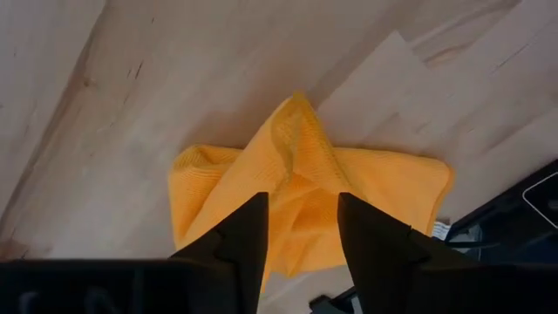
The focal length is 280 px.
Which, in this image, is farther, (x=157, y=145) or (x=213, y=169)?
(x=157, y=145)

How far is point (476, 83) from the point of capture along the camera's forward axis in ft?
0.651

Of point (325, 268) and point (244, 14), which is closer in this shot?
point (244, 14)

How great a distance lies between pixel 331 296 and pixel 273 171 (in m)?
0.270

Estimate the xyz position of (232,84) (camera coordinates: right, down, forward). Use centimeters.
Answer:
(-3.2, -5.0, 18.7)

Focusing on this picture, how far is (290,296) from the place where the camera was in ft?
1.099

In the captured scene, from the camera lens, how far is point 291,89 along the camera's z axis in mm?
192

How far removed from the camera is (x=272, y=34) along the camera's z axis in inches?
6.76

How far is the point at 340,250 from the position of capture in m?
0.269

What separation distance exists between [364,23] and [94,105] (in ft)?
0.605

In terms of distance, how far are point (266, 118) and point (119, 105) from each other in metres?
0.100

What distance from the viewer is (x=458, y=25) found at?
0.176 meters

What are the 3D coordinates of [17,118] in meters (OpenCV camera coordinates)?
(-0.180, -0.029, 0.190)

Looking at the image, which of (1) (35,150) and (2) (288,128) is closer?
(2) (288,128)

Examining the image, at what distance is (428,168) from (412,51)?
9.4cm

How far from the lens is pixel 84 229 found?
0.252 meters

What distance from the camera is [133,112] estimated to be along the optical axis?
19.4 cm
